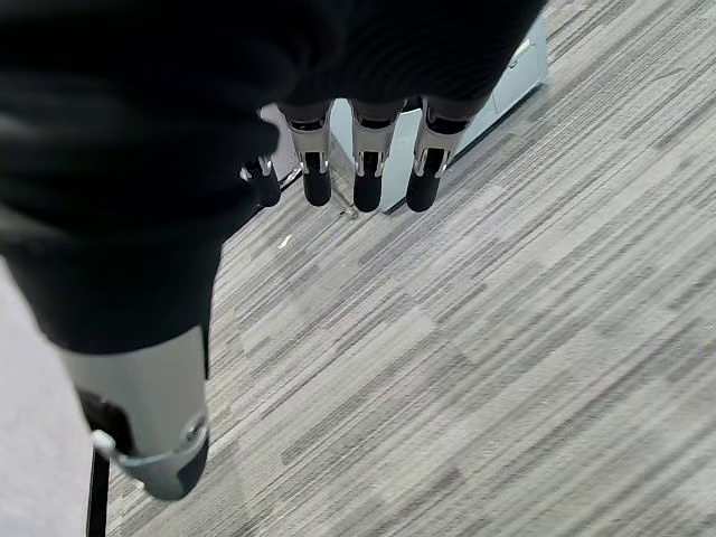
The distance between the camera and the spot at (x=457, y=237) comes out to 820 mm.
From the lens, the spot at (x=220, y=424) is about 906 mm away.
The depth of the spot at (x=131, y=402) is 65 mm.
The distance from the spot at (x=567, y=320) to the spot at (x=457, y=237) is 299 mm.
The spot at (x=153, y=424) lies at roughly 70 mm from the camera.
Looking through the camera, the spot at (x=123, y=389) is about 64 mm away.
